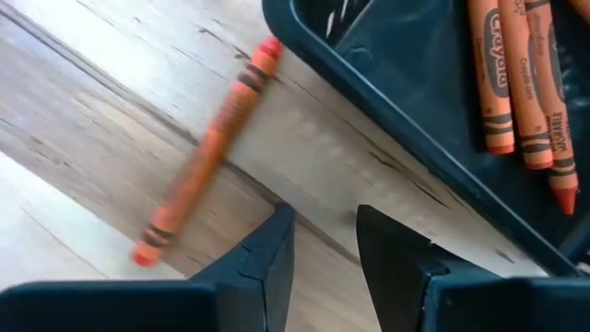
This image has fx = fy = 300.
Counting everything to the gripper's right as seen by the camera, is the orange-red crayon at [172, 213] one of the things counted?

no

Pushing the orange crayon at [562, 173] leftward: does that bring it nearer the image centre?

yes

Pushing it away from the image centre, which direction does the orange-red crayon at [172, 213] go: left or right?

left

